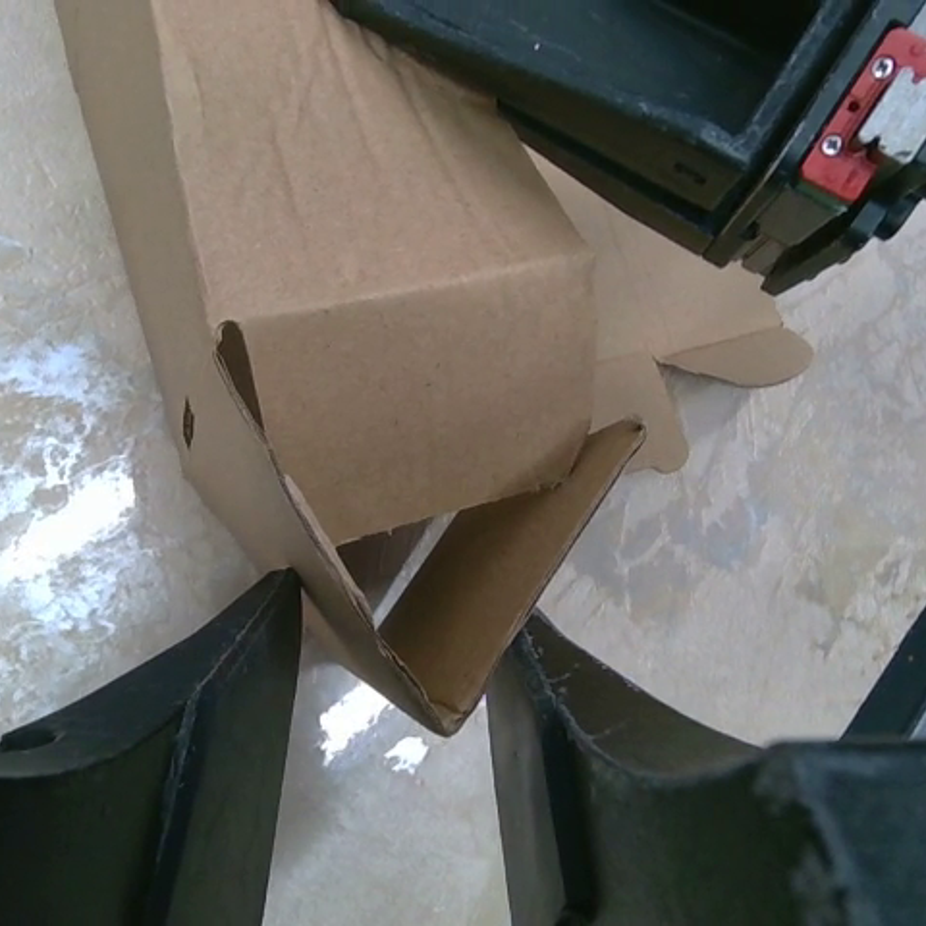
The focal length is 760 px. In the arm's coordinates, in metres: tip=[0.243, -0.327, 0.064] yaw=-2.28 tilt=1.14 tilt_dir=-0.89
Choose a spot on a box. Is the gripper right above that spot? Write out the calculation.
Box: pixel (367, 284)
Going straight down, the gripper lands at: (323, 614)
Error right in the picture ≈ -0.023 m (as if seen from straight overhead; perspective puts the point's pixel right of the landing spot)
Error up in the picture ≈ 0.034 m
Picture right, in the arm's axes = (cos(yaw), sin(yaw)) = (cos(-2.28), sin(-2.28)) = (-0.651, -0.759)
Picture up, in the arm's axes = (-sin(yaw), cos(yaw)) = (0.759, -0.651)
Move = error right * picture right + error up * picture up = -0.023 * (-0.651, -0.759) + 0.034 * (0.759, -0.651) = (0.041, -0.005) m
Goal = tip + move = (0.243, -0.327) + (0.041, -0.005) = (0.284, -0.332) m
Distance to move = sqrt(0.041^2 + (-0.005)^2) = 0.041 m
Lined up (within 0.02 m)? 0.041 >= 0.02, so no
